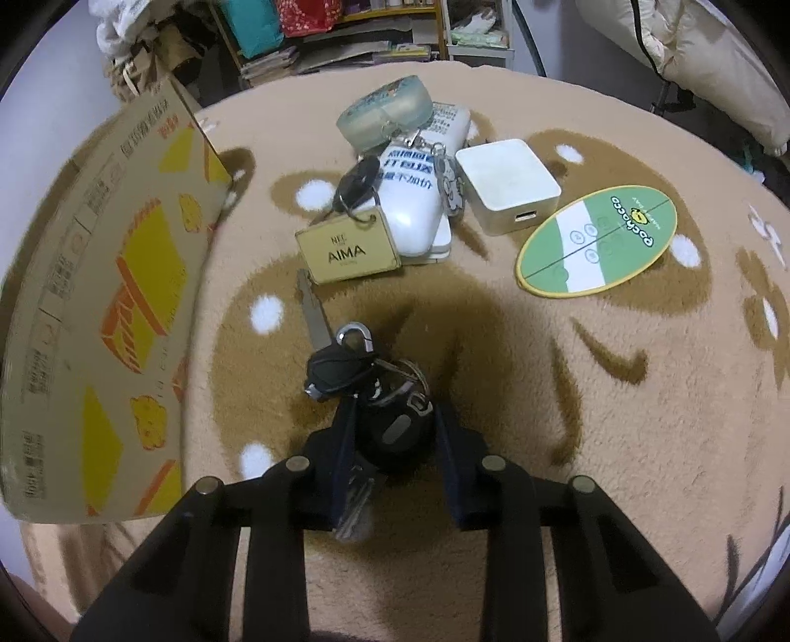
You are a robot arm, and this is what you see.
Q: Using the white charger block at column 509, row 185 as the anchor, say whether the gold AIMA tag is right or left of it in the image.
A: Left
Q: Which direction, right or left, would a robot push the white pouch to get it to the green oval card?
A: Right
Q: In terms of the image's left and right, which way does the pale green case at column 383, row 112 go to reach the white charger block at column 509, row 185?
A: Right
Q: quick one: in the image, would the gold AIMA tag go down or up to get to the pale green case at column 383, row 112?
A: Up
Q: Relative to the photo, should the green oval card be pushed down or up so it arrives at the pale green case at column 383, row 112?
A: Up
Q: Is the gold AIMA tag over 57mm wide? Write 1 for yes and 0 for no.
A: 0
